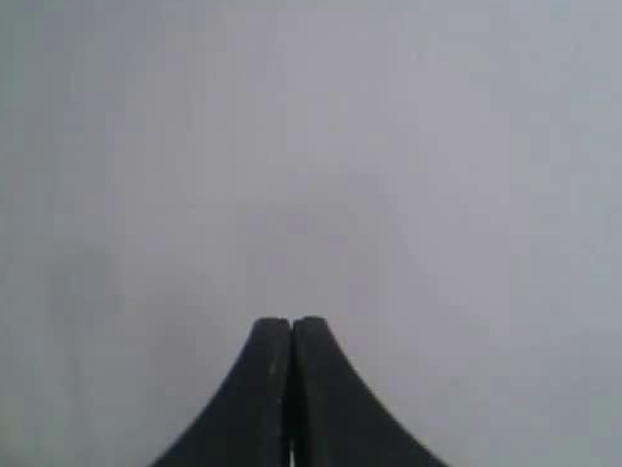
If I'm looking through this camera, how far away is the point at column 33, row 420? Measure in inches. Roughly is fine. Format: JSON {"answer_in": 24}
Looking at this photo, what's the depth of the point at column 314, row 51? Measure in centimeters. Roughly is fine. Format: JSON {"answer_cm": 47}
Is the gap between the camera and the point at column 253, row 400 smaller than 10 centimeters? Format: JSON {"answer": true}
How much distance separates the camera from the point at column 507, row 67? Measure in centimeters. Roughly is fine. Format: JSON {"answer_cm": 42}
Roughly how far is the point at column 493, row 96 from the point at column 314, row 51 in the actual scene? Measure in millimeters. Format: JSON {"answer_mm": 137}
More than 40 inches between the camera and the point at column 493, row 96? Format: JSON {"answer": false}
